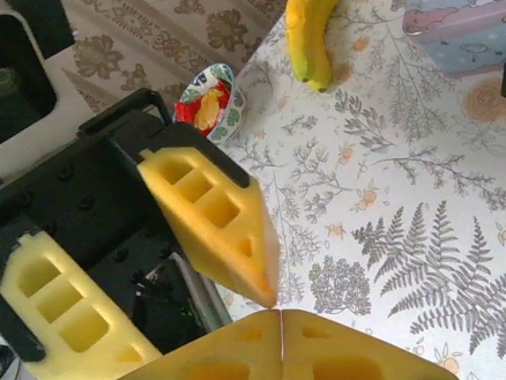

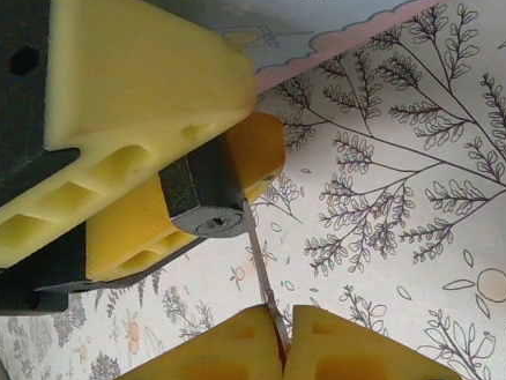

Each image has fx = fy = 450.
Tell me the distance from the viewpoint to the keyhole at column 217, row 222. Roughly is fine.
The camera sees the keyhole at column 217, row 222 at a depth of 4 inches.

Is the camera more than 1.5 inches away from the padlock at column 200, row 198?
Yep

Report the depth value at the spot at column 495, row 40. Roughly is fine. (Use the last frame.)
Looking through the camera, the spot at column 495, row 40 is about 5 inches away.

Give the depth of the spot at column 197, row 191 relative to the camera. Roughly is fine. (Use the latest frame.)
The spot at column 197, row 191 is at a depth of 4 inches.

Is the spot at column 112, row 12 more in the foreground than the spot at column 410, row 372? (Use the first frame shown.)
Nope

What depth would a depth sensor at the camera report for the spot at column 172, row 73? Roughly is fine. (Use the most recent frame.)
The camera's distance to the spot at column 172, row 73 comes out to 3 inches.

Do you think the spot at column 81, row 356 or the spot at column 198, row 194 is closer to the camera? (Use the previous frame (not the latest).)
In the comparison between the spot at column 81, row 356 and the spot at column 198, row 194, the closer to the camera is the spot at column 81, row 356.

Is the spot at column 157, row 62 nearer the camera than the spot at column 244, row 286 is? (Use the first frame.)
Nope

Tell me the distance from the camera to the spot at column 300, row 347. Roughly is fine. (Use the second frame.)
As far as I can tell, the spot at column 300, row 347 is 3 inches from the camera.

